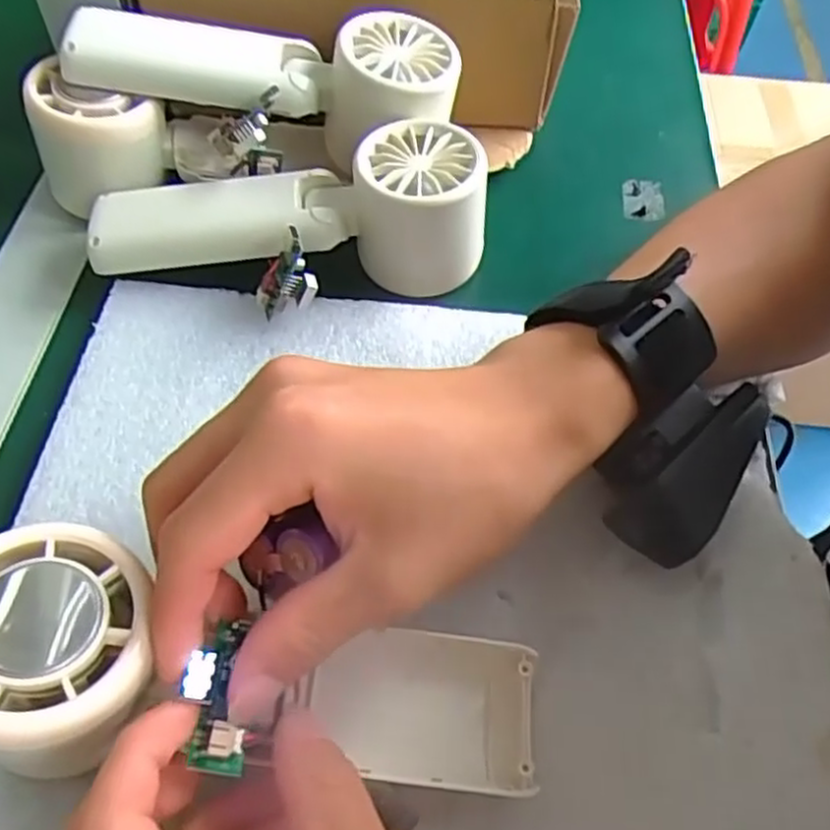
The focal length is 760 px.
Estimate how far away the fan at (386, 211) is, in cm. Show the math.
Edge pixels: (101, 196), (486, 224)
True size ≈ 16.2 cm
Apparent size = √((486 − 101)² + (224 − 196)²) = 386 px
Distance = focal length × true size ÷ apparent size = 760 × 16.2 ÷ 386 = 31.9 cm
